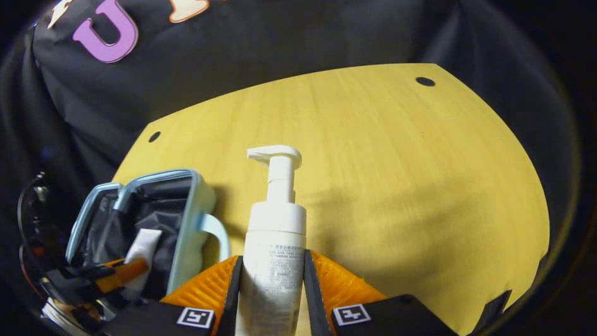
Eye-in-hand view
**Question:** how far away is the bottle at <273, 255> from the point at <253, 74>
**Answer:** Around 68.9 centimetres, point to point.

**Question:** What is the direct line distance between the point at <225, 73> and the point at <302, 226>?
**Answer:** It's about 68.9 centimetres.

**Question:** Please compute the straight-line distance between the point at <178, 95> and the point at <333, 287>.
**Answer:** Close to 81.0 centimetres.

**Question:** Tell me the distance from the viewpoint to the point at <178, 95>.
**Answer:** Estimated at 62.6 centimetres.

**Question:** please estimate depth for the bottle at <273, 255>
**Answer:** About 11.3 centimetres from the camera.

